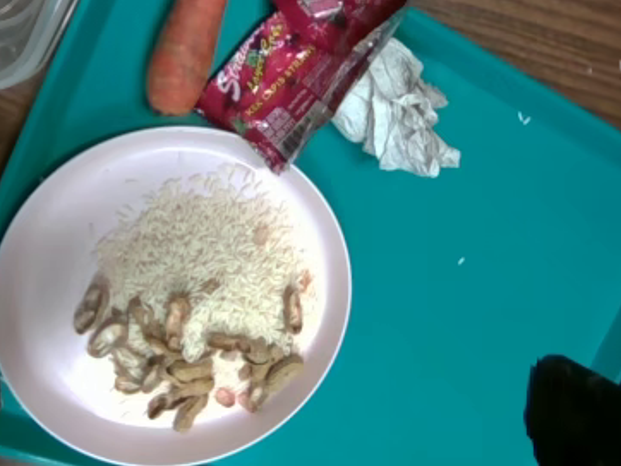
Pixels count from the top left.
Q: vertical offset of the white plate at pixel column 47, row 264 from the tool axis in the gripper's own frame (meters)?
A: down: 0.089
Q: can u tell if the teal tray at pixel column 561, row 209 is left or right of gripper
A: right
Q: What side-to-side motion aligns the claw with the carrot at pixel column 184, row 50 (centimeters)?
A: left: 3.6
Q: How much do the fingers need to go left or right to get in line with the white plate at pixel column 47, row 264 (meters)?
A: left: 0.108
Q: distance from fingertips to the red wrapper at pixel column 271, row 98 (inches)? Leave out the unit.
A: 8.1
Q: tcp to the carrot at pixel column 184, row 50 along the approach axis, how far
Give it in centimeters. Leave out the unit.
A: 18.9
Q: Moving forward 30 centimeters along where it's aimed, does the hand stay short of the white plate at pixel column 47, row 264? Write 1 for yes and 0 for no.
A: 0
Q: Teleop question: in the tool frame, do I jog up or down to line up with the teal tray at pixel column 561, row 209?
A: down
